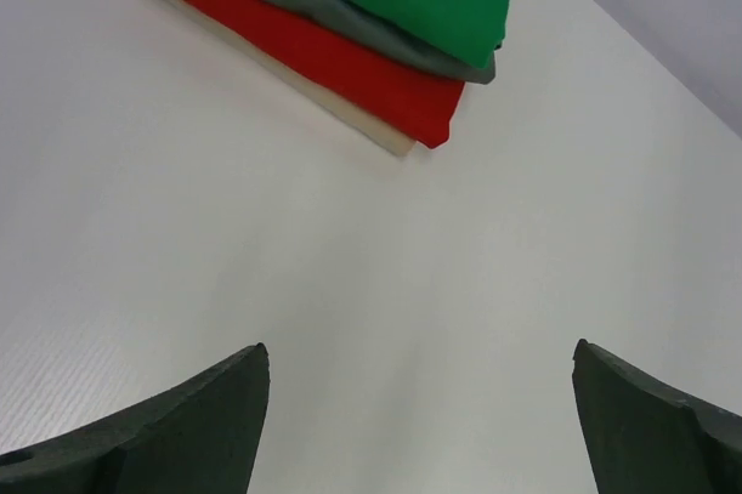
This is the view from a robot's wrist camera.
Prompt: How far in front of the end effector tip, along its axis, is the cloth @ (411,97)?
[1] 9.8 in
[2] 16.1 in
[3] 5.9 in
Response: [1]

